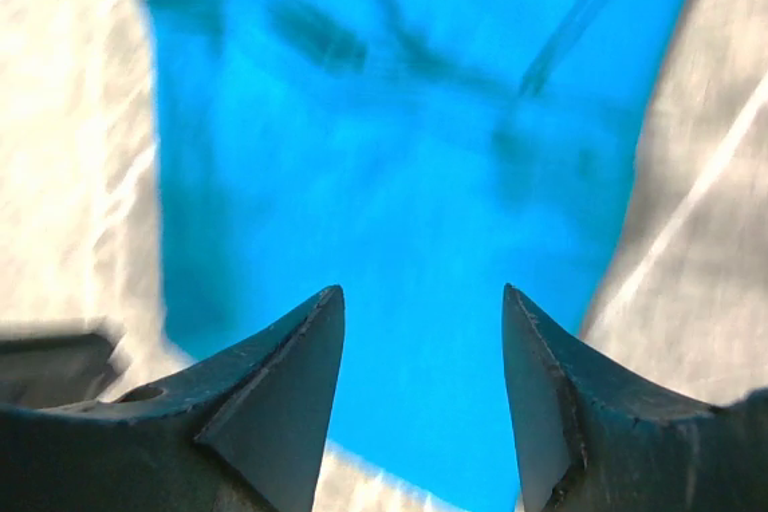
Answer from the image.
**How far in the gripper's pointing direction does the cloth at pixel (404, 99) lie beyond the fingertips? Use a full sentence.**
The gripper's remaining advance to be level with the cloth at pixel (404, 99) is 9.3 cm.

